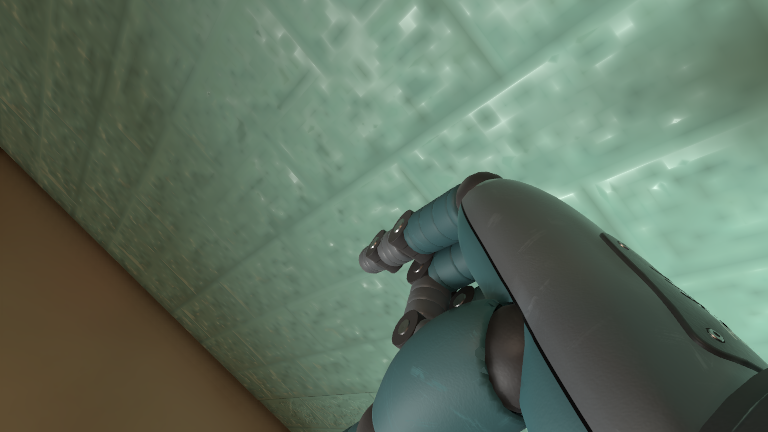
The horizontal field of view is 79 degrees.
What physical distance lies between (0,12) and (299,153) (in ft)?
1.345

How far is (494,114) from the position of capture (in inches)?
11.11

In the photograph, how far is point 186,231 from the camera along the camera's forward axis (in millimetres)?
612

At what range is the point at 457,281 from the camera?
0.570ft

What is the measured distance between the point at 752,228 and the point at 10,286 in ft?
3.077

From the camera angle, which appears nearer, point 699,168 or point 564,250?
point 564,250

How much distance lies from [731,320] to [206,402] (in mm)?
831

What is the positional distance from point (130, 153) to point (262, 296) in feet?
0.773

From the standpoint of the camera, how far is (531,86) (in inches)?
10.24

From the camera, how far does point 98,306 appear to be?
0.808m

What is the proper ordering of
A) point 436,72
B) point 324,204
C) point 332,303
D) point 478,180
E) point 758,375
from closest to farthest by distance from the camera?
1. point 758,375
2. point 478,180
3. point 436,72
4. point 324,204
5. point 332,303

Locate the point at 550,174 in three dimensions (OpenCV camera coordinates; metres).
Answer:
(0.102, -0.025, 0.287)

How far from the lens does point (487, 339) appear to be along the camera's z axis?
0.317 feet

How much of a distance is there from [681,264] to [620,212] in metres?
0.047

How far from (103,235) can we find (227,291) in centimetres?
29.7

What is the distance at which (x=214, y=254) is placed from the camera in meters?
0.610

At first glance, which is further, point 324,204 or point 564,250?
point 324,204

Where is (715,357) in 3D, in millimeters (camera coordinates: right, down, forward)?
(54, 23, 76)

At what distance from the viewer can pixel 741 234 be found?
249 millimetres

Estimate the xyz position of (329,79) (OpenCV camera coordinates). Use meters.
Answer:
(-0.039, -0.097, 0.332)

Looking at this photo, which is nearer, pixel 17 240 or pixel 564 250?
pixel 564 250

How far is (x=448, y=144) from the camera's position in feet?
1.027

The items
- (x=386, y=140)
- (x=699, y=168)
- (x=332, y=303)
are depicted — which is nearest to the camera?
(x=699, y=168)
